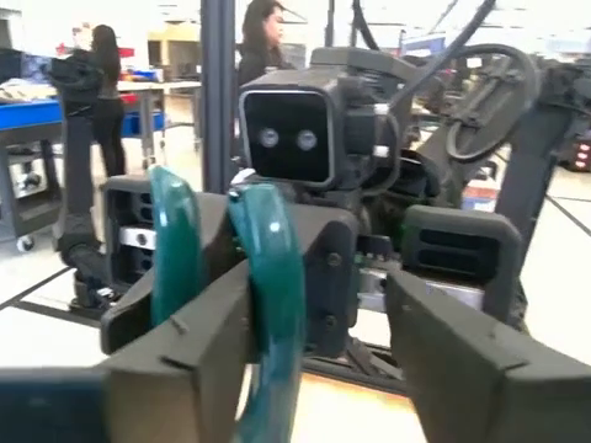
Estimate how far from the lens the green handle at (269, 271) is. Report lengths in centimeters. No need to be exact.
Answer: It's 10cm away.
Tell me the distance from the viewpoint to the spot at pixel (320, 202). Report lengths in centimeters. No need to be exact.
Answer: I'd estimate 18cm.
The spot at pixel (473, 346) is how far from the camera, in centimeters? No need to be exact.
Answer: Somewhere near 7cm.
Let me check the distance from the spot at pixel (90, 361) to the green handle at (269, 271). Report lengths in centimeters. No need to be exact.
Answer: 194cm
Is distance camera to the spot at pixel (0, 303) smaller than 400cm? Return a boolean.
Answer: True
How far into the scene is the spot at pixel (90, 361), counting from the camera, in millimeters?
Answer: It's 1718mm away.
